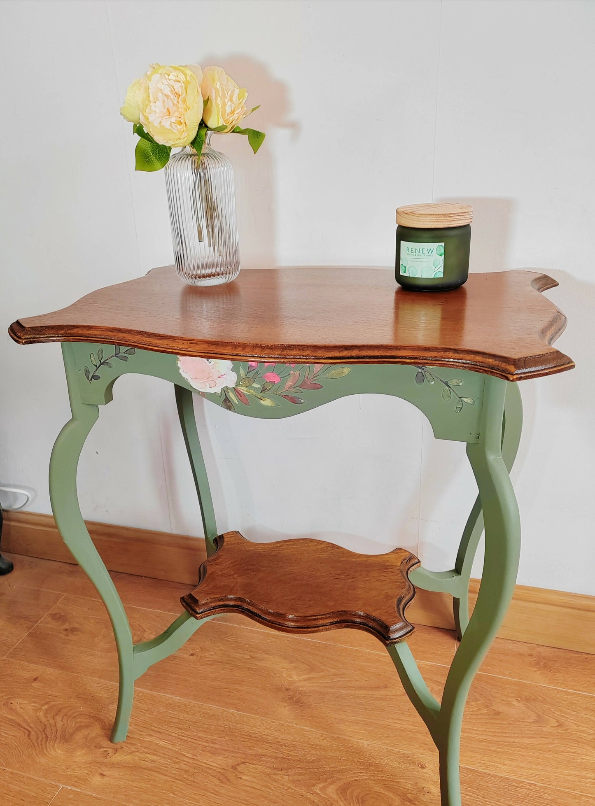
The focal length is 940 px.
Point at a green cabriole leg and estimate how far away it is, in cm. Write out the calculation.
Location: (91, 556)
Edges: (65, 343), (123, 740)
Size in pixels = √((123 − 65)² + (740 − 343)²) = 401 px
True size ≈ 52.6 cm
Depth = focal length × true size / size in pixels = 940 × 52.6 / 401 = 123.3 cm
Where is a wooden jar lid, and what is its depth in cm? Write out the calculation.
Location: (435, 215)
Edges: (397, 216), (472, 214)
Size in pixels = √((472 − 397)² + (216 − 214)²) = 75 px
True size ≈ 8.9 cm
Depth = focal length × true size / size in pixels = 940 × 8.9 / 75 = 111.5 cm
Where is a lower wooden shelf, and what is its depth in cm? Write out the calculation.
Location: (306, 587)
Edges: (200, 577), (414, 595)
Size in pixels = √((414 − 200)² + (595 − 577)²) = 215 px
True size ≈ 30.0 cm
Depth = focal length × true size / size in pixels = 940 × 30.0 / 215 = 131.2 cm
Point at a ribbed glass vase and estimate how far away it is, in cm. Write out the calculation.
Location: (202, 216)
Edges: (207, 135), (211, 284)
Size in pixels = √((211 − 207)² + (284 − 135)²) = 149 px
True size ≈ 19.4 cm
Depth = focal length × true size / size in pixels = 940 × 19.4 / 149 = 122.4 cm
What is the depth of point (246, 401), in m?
1.088
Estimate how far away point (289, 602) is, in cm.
128.3
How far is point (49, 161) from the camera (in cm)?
147.3
